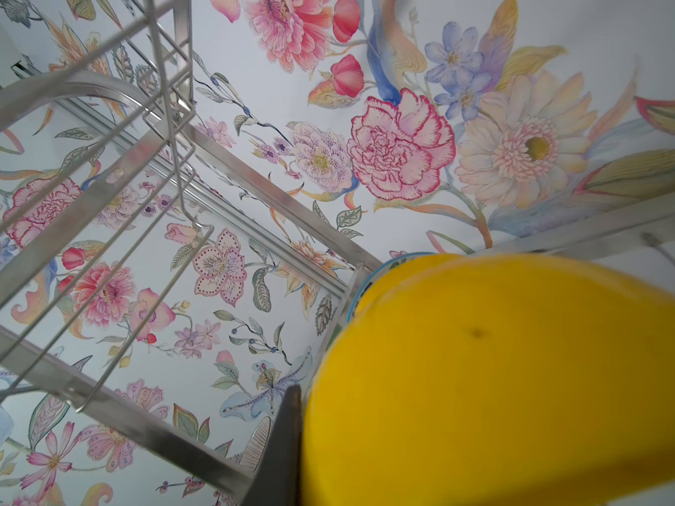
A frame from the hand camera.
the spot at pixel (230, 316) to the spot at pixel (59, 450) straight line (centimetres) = 38.1
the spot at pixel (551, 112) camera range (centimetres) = 24.8
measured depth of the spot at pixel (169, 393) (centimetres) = 59.2
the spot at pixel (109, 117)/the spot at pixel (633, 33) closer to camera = spot at pixel (633, 33)
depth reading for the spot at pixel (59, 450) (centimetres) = 50.3
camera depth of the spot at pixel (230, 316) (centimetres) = 67.0
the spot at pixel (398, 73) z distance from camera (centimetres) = 27.6
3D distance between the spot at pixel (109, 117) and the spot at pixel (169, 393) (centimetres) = 61.8
